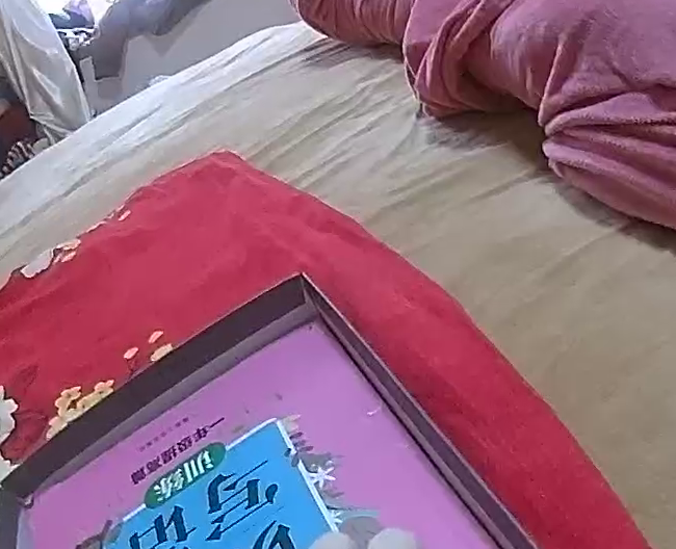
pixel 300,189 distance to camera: 57 cm
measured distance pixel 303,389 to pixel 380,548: 13 cm
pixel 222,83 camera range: 129 cm
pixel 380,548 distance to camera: 20 cm
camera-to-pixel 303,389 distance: 32 cm
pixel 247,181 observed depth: 62 cm
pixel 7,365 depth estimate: 55 cm
